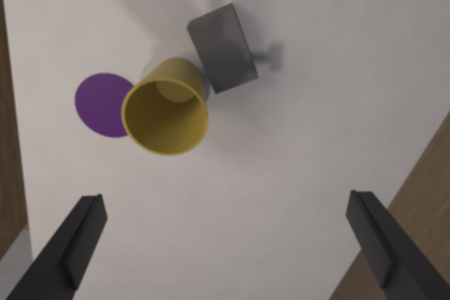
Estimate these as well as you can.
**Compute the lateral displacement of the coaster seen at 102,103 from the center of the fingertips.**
Left 159 millimetres

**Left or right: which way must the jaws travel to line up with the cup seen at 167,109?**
Left

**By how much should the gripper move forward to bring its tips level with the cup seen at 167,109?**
278 millimetres

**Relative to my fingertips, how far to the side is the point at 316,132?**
Right 134 millimetres

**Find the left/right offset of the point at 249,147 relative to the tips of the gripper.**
Right 42 millimetres

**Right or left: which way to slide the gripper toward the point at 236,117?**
Right

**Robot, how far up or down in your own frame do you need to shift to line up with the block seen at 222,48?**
Up 3 millimetres

